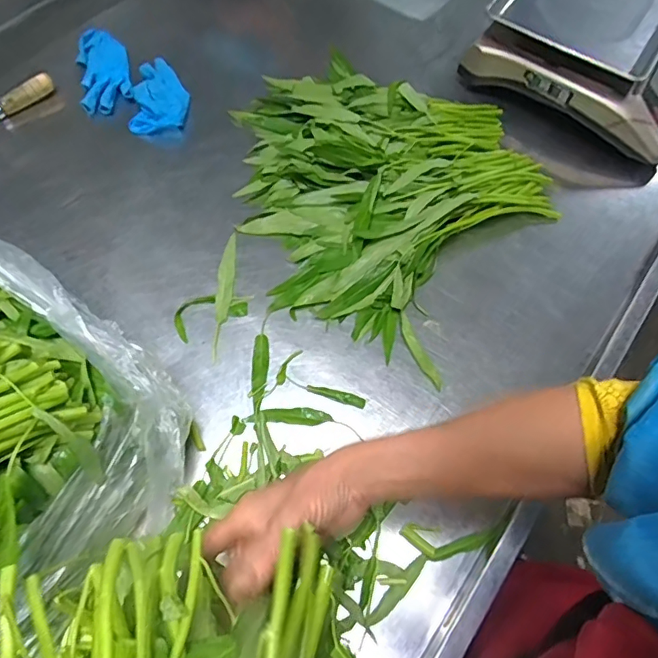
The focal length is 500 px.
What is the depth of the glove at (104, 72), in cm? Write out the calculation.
Endpoints: (97, 29), (107, 115)
True size: about 13.7 cm
Size in the image = sqrt((107 - 97)^2 + (115 - 29)^2) = 87 px
Distance from the camera = focal length * true size / size in the image = 500 * 13.7 / 87 = 78.7 cm
